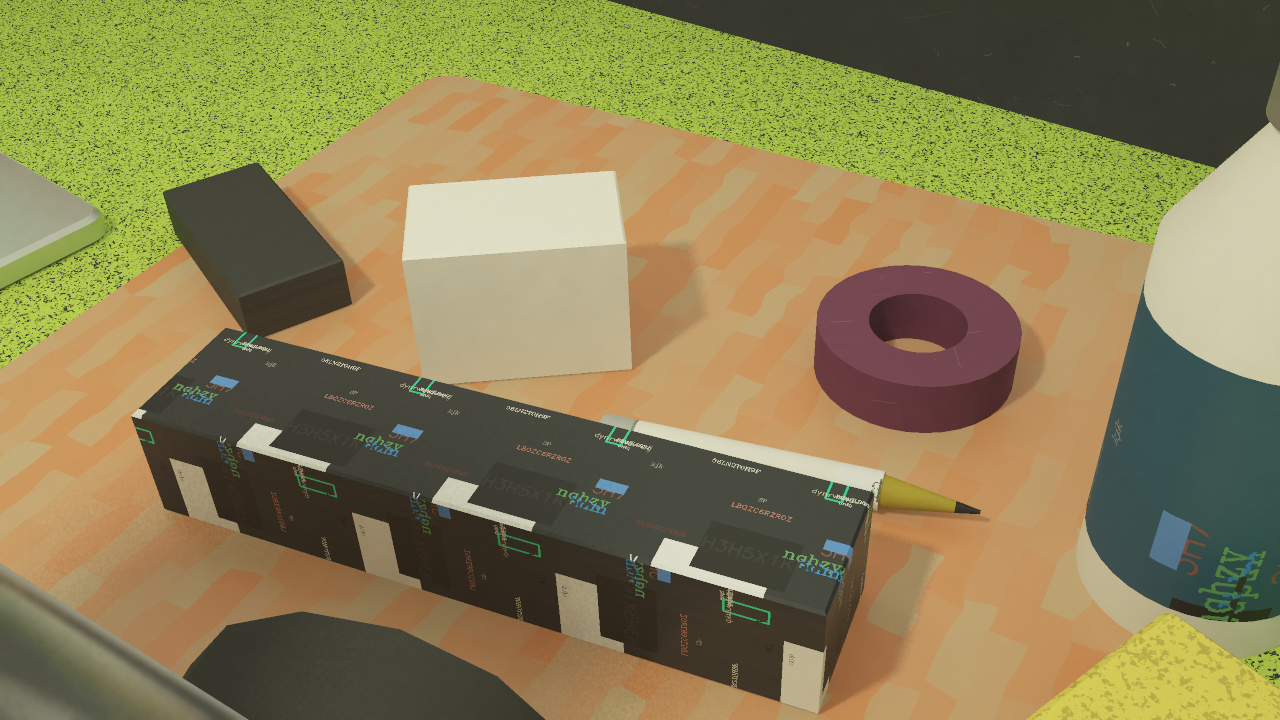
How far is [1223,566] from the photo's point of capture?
0.321 metres

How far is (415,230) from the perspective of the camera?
1.371 feet

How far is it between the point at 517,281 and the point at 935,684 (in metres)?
0.176

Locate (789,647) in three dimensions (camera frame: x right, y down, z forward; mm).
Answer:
(37, 70, 320)

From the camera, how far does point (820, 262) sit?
0.489m

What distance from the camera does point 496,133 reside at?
0.574 metres

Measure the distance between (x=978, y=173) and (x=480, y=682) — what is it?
36.6 centimetres

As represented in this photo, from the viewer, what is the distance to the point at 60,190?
52.4 centimetres

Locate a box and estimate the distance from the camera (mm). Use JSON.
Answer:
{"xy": [519, 510], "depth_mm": 337}

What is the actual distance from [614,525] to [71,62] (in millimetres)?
457

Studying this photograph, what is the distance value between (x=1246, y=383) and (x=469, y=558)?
0.642 ft

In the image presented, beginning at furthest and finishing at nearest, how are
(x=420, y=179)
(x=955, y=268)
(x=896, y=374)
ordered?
(x=420, y=179)
(x=955, y=268)
(x=896, y=374)

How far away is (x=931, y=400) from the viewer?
405 millimetres

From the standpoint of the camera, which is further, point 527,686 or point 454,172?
point 454,172

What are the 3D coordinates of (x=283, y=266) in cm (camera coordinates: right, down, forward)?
(-12.6, -3.3, 46.1)

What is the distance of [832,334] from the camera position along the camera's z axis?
1.389 feet

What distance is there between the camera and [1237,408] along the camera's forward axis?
0.963ft

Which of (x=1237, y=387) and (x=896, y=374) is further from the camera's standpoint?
(x=896, y=374)
